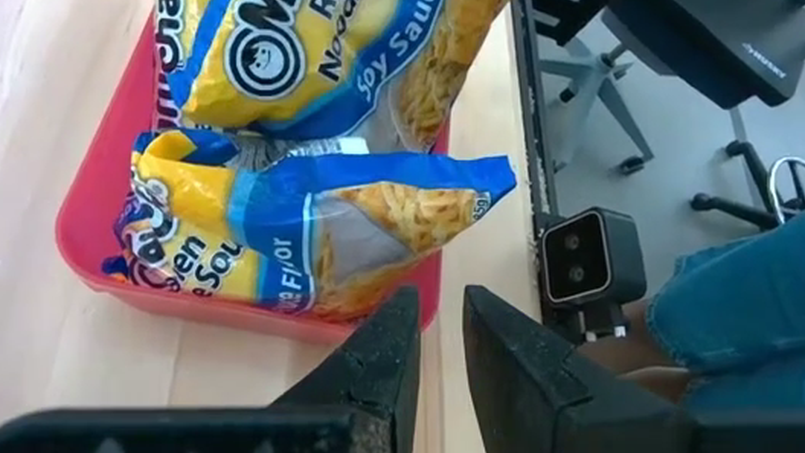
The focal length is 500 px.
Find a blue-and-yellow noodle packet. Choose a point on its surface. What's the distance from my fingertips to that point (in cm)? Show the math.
Where the fingertips would meet: at (443, 306), depth: about 11.0 cm
Blue-and-yellow noodle packet: at (296, 237), depth: about 13.1 cm
Ahead = object depth - fingertip depth = 13.1 - 11.0 = 2.1 cm
Right of the fingertips: about -3.7 cm
Down from the fingertips: about -1.4 cm
Distance = sqrt(ahead^2 + right^2 + down^2) = sqrt(2.1^2 + (-3.7)^2 + (-1.4)^2) = 4.5 cm
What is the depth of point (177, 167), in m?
0.121
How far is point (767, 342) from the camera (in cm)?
63.2
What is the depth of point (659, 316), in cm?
77.4
